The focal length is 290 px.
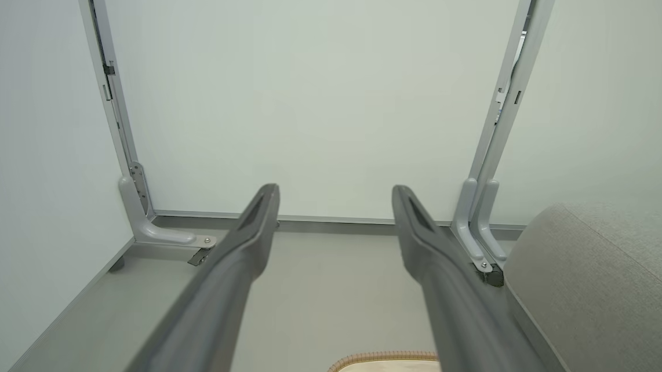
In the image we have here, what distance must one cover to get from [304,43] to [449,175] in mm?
540

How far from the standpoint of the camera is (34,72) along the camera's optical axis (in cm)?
42.0

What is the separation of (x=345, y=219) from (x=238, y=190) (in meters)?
0.334

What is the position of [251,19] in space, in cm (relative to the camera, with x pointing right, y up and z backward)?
(-17.7, 37.3, -61.7)

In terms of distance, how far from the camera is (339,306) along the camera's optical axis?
692 mm

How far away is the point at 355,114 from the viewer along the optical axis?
0.733 m

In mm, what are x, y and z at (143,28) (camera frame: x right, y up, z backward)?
(-424, 358, -610)

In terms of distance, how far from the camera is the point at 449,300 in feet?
0.221

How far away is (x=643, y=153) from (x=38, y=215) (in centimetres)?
148.6

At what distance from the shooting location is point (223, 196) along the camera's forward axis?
0.833 m

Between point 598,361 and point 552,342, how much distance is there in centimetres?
9.1

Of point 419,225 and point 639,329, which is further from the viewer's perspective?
point 639,329

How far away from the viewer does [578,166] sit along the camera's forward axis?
2.708 feet

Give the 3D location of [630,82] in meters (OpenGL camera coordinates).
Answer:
(0.796, 0.274, -0.712)

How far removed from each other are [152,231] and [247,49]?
20.54 inches

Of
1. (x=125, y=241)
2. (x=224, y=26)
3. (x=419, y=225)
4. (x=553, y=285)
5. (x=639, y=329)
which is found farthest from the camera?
(x=125, y=241)

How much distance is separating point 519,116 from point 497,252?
1.249 feet

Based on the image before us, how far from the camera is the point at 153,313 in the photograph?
0.636 meters

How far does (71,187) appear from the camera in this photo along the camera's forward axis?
522 mm

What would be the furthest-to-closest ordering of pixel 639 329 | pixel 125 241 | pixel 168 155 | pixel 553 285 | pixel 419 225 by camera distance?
pixel 168 155 > pixel 125 241 > pixel 553 285 > pixel 639 329 > pixel 419 225

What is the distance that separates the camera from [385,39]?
652 mm

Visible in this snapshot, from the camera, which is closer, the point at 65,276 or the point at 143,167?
the point at 65,276

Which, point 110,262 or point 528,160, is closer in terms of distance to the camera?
point 110,262
